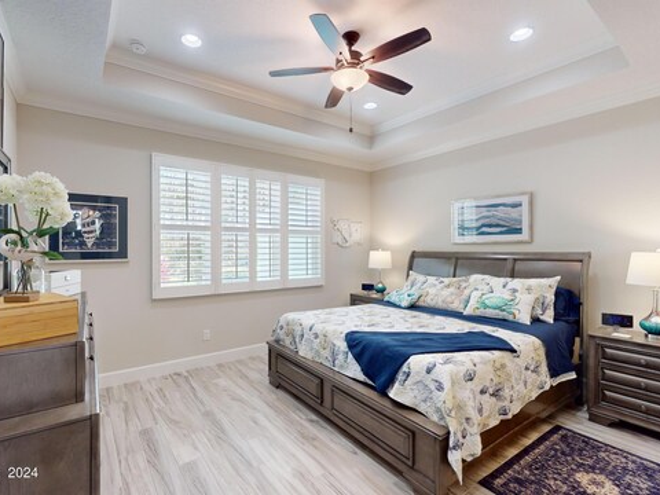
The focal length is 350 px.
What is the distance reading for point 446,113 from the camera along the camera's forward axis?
13.0 feet

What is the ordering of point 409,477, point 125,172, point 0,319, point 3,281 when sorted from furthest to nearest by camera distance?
point 125,172
point 409,477
point 3,281
point 0,319

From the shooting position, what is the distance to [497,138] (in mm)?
4141

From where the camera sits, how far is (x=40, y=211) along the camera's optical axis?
49.9 inches

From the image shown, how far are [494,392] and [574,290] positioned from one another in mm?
1774

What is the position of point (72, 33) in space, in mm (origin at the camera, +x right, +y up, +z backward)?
(-1714, 1417, -2230)

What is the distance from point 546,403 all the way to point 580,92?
2.66 meters

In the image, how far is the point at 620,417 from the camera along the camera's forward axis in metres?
2.76

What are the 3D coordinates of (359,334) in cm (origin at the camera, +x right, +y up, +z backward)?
(22, -67, -267)

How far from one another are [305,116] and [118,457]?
3.65 meters

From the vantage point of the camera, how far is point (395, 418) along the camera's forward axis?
84.2 inches

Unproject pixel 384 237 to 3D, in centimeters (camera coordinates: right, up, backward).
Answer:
(84, 16, -553)

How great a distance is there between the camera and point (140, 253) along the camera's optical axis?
142 inches

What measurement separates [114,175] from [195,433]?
2601 mm

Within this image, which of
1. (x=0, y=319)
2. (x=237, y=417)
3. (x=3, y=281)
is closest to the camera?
(x=0, y=319)

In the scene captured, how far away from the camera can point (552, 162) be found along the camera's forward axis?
3.71 m

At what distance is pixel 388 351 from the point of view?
2.35 m

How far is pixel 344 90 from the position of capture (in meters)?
2.71

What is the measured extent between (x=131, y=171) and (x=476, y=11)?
3.39 m

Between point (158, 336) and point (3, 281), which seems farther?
point (158, 336)

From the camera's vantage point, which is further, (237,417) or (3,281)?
(237,417)

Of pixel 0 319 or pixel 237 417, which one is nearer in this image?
pixel 0 319

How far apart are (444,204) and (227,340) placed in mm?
3284
